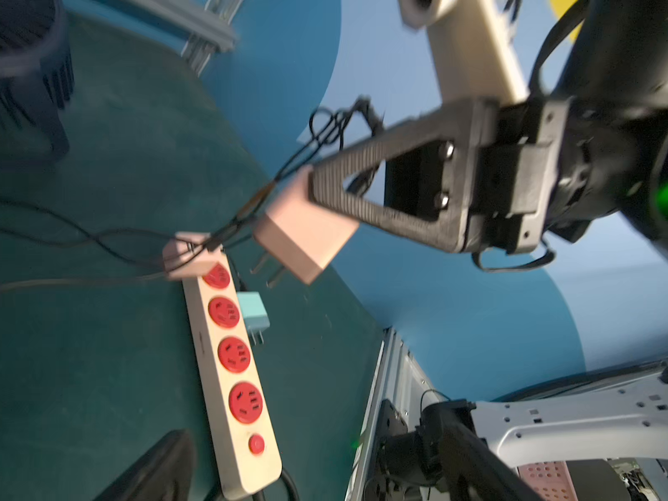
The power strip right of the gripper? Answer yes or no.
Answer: no
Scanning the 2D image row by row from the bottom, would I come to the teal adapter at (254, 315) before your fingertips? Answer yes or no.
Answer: no
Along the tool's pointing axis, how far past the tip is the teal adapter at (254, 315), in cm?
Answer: 20.5
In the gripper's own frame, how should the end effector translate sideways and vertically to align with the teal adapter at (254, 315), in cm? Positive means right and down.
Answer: [-7.4, 10.6]
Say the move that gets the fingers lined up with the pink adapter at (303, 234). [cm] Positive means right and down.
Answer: [-0.7, -4.3]
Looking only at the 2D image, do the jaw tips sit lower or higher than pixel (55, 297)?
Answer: lower
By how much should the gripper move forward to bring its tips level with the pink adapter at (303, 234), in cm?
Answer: 5.5
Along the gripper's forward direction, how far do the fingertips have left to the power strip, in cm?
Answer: 14.2
